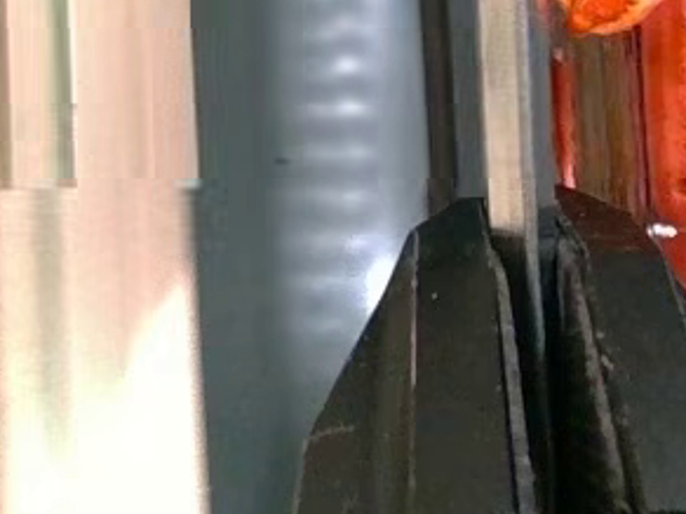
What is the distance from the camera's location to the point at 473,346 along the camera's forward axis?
67 mm

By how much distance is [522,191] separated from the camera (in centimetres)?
7.7

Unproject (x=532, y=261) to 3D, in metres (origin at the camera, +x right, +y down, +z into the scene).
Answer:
(0.016, 0.000, 0.077)

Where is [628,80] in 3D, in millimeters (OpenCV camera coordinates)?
(45, -27, 140)

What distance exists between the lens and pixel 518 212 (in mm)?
77

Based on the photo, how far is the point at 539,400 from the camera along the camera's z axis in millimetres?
76

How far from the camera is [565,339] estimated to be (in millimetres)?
73

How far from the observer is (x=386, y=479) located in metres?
0.062

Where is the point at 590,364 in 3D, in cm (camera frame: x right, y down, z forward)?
(1.8, 0.8, 6.7)

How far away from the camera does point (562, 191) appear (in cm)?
8.7

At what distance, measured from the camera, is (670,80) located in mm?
143

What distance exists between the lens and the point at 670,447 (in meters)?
0.061
